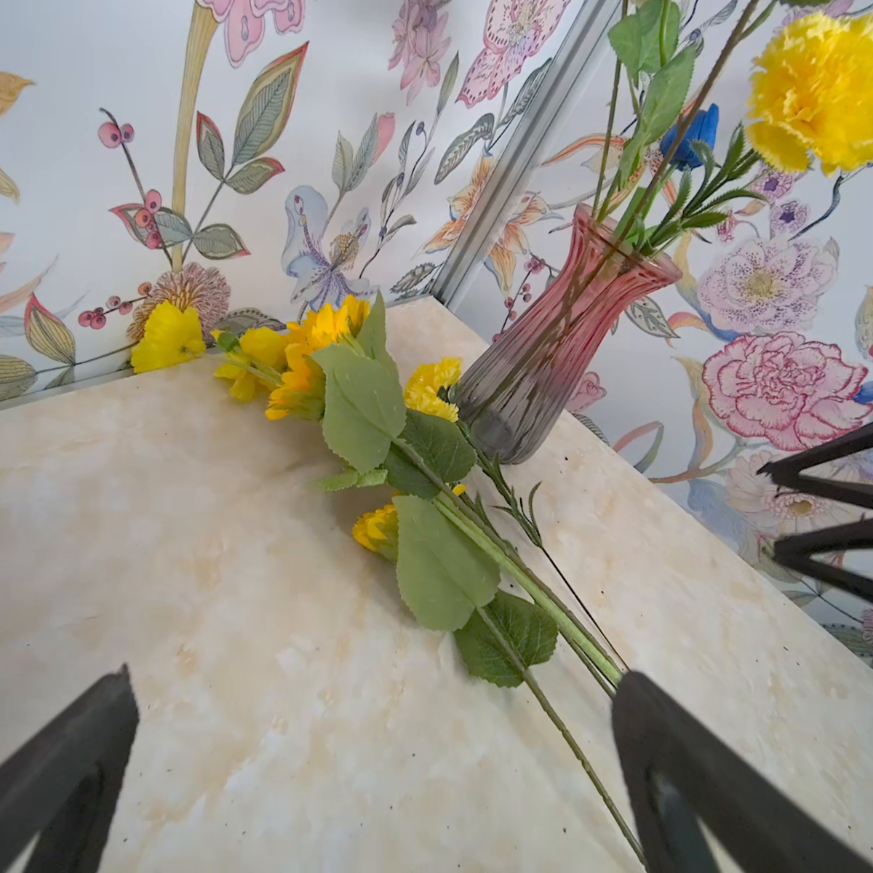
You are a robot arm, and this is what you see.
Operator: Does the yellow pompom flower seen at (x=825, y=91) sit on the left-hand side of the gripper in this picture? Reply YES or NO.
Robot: NO
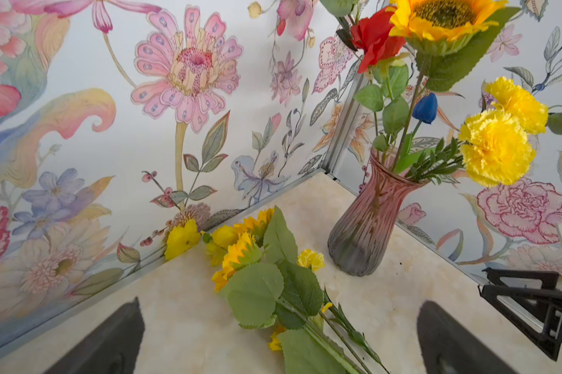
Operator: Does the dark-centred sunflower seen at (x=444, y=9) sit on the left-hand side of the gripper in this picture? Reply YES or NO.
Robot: NO
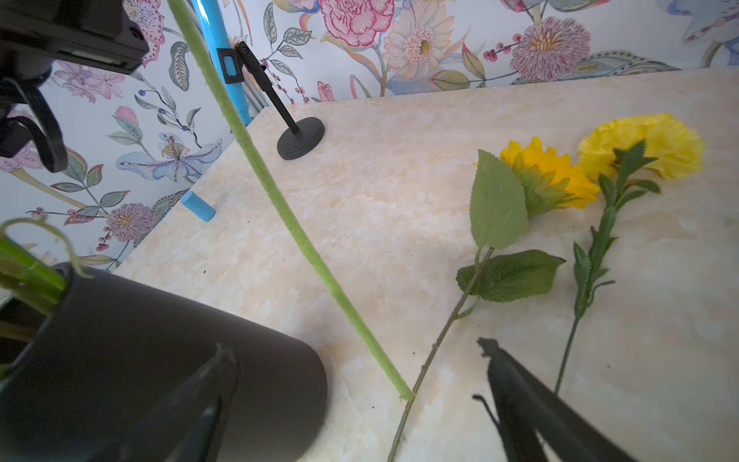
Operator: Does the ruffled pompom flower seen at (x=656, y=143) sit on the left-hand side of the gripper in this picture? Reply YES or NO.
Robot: NO
